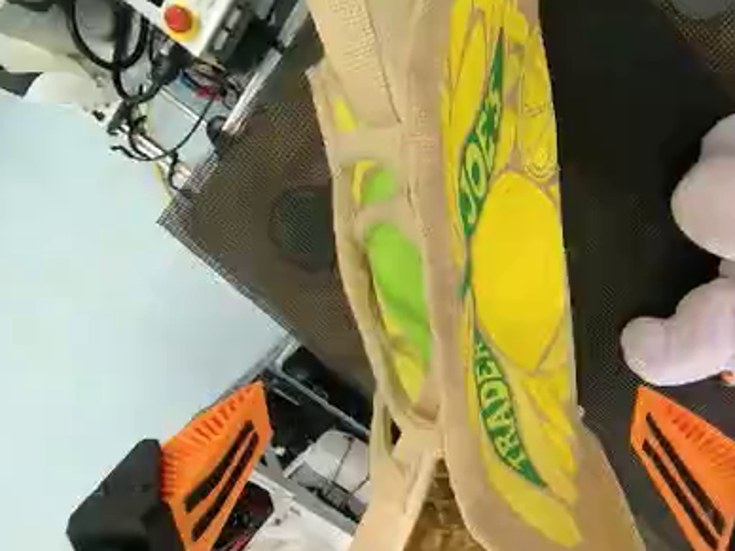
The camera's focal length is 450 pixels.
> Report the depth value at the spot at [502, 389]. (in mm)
Close to 295 millimeters.
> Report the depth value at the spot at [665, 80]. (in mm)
Close to 412 millimeters.
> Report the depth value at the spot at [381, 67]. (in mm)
Close to 204 millimeters.
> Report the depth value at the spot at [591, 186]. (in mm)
Close to 447 millimeters.
